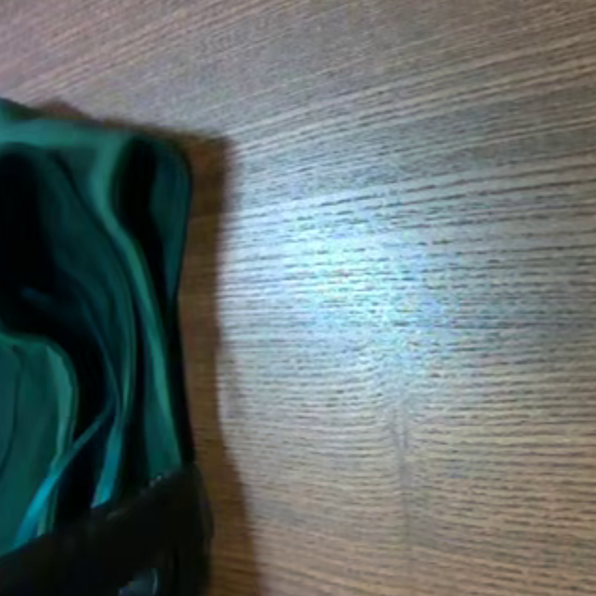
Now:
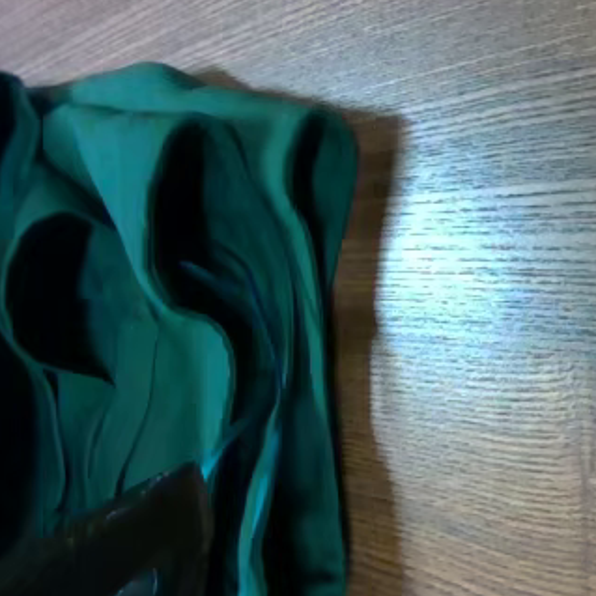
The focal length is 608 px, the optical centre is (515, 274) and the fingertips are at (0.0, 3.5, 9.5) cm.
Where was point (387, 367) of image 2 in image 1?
[230, 373]
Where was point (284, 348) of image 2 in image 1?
[125, 362]
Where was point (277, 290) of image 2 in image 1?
[118, 308]
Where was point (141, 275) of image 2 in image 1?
out of view
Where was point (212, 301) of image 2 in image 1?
[51, 323]
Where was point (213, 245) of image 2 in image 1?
[56, 270]
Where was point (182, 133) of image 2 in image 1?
[1, 163]
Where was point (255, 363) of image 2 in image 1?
[102, 377]
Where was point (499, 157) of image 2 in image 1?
[311, 170]
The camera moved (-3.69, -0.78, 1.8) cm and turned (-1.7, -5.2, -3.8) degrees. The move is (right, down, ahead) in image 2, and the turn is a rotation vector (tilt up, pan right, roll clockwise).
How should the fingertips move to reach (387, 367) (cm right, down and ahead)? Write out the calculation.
Match in image 1: (230, 373)
Lens distortion: small
With the camera's turn undone = (230, 373) rotated by (1.7, 5.2, 3.8) degrees = (291, 335)
Shift in x = 291 - 387 = -96 px
Pixels from centre = 291 - 515 = -224 px
Depth = (focal length * move right - pixels from centre * move ahead) / shift = (608 * (-3.69) - (-224) * 1.8) / (-96) = (-2243.52 - (-403.2)) / (-96) = -1840.32 / (-96) = 19.2 cm
Right of the camera = (x - centre x) * depth / focal length = (387 - 515) * 19.2 / 608 = -4.0 cm
Down from the camera = (y - centre y) * depth / focal length = (367 - 274) * 19.2 / 608 = 2.9 cm
From the fingertips = (right, down, depth) - fingertips = (-4.0, 2.9, 19.2) - (0.0, 3.5, 9.5) = (-4.0, -0.6, 9.7) cm
Between the fingers? no
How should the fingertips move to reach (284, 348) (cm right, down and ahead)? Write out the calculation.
Match in image 1: (125, 362)
Lens distortion: small
With the camera's turn undone = (125, 362) rotated by (1.7, 5.2, 3.8) degrees = (196, 317)
Shift in x = 196 - 284 = -88 px
Pixels from centre = 196 - 515 = -319 px
Depth = (focal length * move right - pixels from centre * move ahead) / shift = (608 * (-3.69) - (-319) * 1.8) / (-88) = (-2243.52 - (-574.2)) / (-88) = -1669.32 / (-88) = 19.0 cm
Right of the camera = (x - centre x) * depth / focal length = (284 - 515) * 19.0 / 608 = -7.2 cm
Down from the camera = (y - centre y) * depth / focal length = (348 - 274) * 19.0 / 608 = 2.3 cm
From the fingertips = (right, down, depth) - fingertips = (-7.2, 2.3, 19.0) - (0.0, 3.5, 9.5) = (-7.2, -1.2, 9.5) cm
Between the fingers? no
